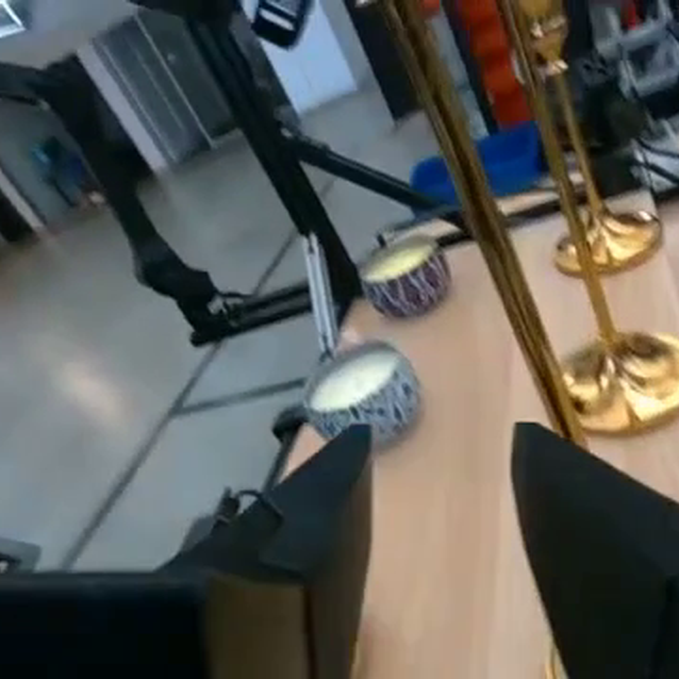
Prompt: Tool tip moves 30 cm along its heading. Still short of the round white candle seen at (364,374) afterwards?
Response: No.

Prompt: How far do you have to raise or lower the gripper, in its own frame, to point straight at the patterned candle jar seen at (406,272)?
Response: Down 4.2 cm.

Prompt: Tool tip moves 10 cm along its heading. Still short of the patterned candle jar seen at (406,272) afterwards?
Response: Yes.

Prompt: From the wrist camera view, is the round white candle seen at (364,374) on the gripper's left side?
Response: Yes.

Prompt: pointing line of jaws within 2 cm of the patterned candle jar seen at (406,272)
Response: No.

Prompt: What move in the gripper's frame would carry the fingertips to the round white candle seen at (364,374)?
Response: Left 2.0 cm; down 7.7 cm; forward 20.8 cm.

